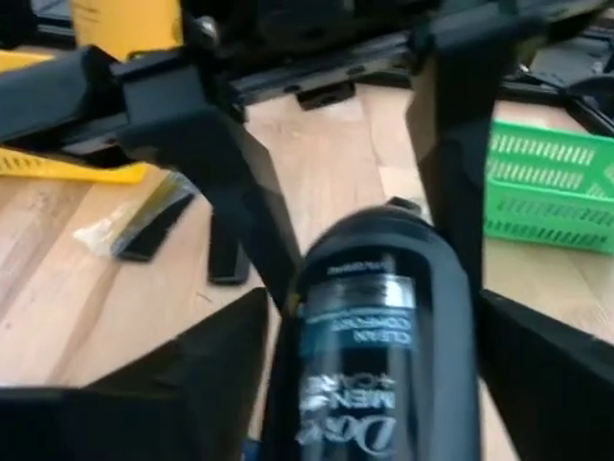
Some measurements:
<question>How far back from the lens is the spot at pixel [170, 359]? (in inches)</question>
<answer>2.7 inches</answer>
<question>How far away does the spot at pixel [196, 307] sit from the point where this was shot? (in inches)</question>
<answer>9.6 inches</answer>
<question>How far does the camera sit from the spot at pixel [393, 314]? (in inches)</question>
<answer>3.1 inches</answer>
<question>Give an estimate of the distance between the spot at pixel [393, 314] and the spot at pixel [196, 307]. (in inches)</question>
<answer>7.3 inches</answer>
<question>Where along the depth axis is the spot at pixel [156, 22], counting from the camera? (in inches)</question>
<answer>16.6 inches</answer>
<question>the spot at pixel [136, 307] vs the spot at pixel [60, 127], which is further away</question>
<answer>the spot at pixel [136, 307]</answer>
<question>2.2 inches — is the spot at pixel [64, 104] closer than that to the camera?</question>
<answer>no</answer>
